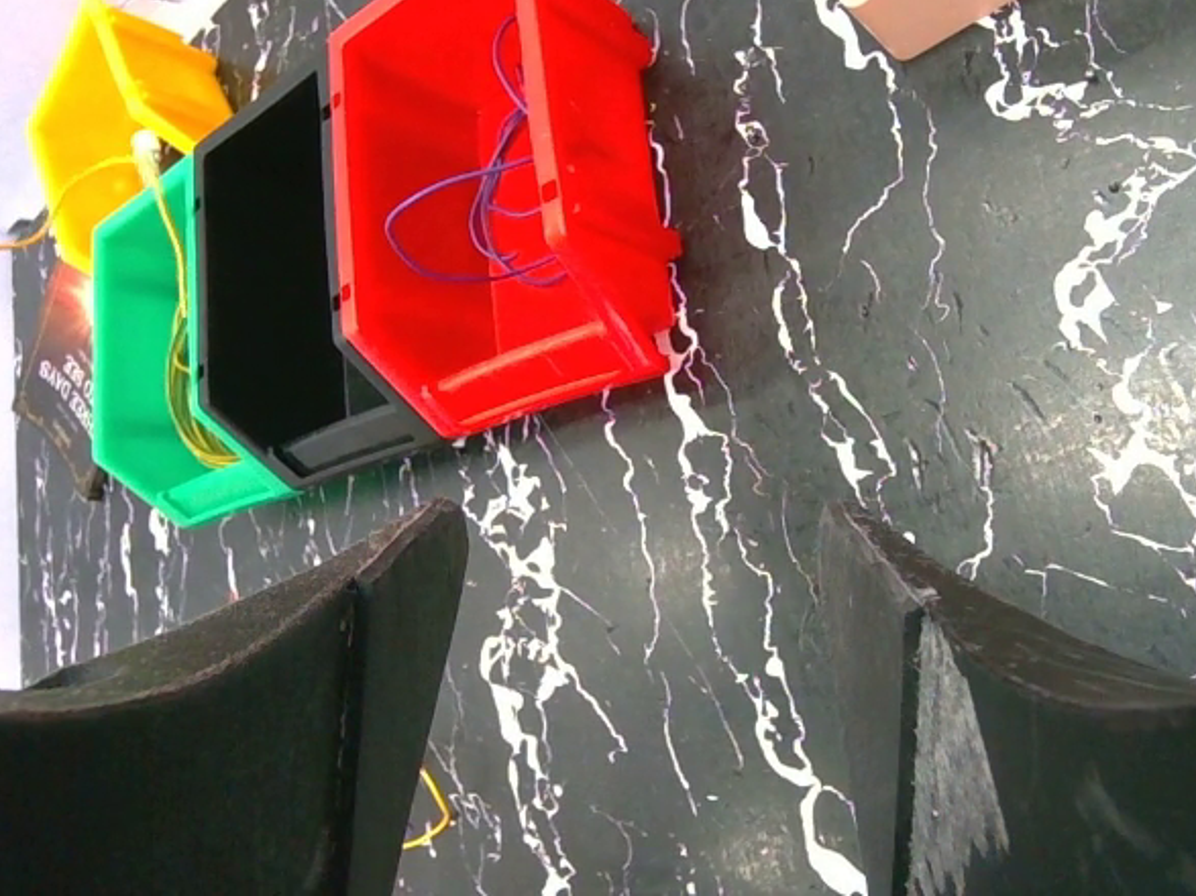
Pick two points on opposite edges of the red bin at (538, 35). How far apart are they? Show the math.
Real size ≈ 13.1 cm
Edges: (335, 197), (648, 151)
Size in the image = √((648 − 335)² + (197 − 151)²) = 316 px
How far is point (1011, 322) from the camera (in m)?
0.281
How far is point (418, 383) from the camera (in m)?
0.369
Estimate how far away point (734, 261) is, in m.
0.346
